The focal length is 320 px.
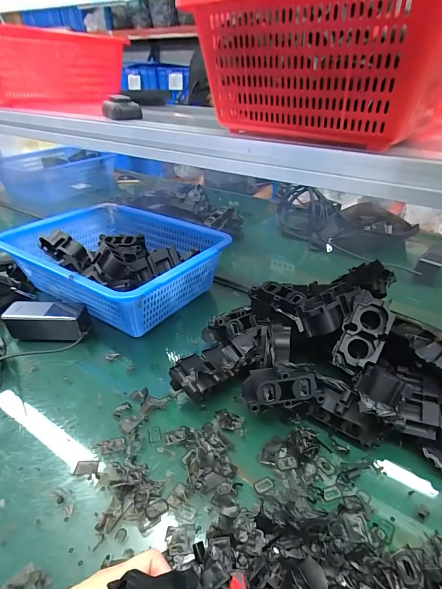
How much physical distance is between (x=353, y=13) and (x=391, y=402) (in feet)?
1.23

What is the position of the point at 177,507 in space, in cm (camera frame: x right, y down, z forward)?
(-4.8, 23.9, 31.7)

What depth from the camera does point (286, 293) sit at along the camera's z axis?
1.686 feet

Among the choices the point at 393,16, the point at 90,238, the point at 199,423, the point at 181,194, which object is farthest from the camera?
the point at 181,194

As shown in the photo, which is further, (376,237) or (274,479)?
(376,237)

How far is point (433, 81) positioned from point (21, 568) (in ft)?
1.95

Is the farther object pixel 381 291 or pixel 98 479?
pixel 381 291

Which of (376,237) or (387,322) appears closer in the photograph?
(387,322)

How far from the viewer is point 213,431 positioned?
0.40 metres

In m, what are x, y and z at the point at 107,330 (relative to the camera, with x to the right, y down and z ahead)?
(-0.215, 0.077, 0.606)

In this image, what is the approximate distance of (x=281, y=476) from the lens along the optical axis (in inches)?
13.67

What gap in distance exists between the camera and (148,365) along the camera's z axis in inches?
20.66

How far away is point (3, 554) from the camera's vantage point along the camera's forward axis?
10.98 inches

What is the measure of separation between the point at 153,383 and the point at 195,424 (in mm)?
103

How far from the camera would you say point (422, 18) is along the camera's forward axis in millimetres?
291

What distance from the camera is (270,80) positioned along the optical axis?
0.39 m

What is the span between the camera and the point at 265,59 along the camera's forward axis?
387mm

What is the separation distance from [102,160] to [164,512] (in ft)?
4.43

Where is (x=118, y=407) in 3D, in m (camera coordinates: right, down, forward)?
(-0.147, 0.168, 0.439)

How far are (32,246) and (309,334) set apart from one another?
61.9cm

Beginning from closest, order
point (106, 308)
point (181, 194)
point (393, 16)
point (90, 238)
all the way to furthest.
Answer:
point (393, 16) < point (106, 308) < point (90, 238) < point (181, 194)

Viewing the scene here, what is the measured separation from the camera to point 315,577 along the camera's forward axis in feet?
0.77

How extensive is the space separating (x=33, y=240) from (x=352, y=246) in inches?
31.20
